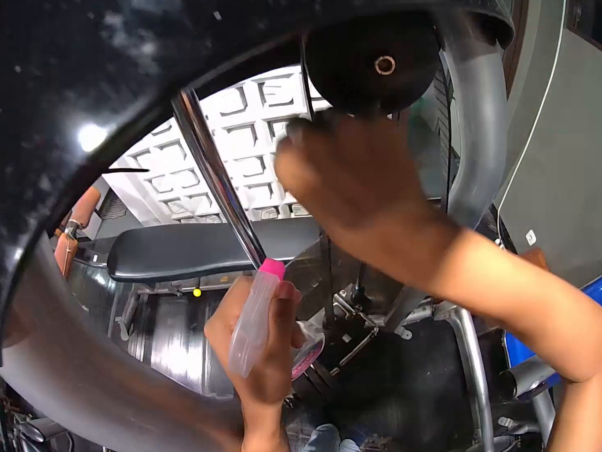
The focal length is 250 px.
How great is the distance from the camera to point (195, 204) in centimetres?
153.5

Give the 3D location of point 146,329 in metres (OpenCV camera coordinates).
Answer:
(-1.022, 0.671, 1.325)

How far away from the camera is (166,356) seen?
1197mm

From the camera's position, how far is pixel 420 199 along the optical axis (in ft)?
0.420

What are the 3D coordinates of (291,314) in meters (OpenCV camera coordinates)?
(-0.006, 0.061, 0.166)

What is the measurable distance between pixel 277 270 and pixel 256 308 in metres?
0.033

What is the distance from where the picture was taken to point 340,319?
727 mm

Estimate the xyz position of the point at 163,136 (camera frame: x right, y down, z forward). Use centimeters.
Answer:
(-72.1, -46.4, 111.7)

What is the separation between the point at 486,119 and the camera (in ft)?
0.899

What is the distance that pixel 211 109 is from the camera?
101.4 centimetres

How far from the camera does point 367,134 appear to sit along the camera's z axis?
4.74 inches

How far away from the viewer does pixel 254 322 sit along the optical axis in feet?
0.525

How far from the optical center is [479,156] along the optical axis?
0.320m
